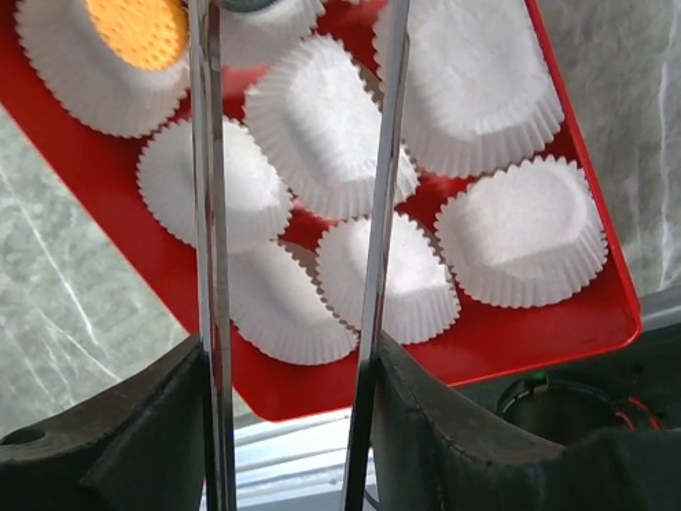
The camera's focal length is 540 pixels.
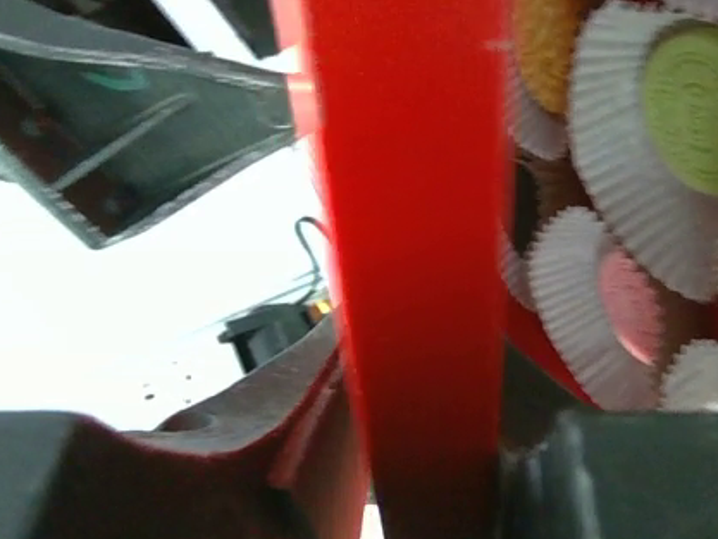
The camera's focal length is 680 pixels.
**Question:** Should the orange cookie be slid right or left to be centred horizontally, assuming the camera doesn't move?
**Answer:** left

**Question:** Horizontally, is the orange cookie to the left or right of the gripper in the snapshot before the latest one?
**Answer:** left

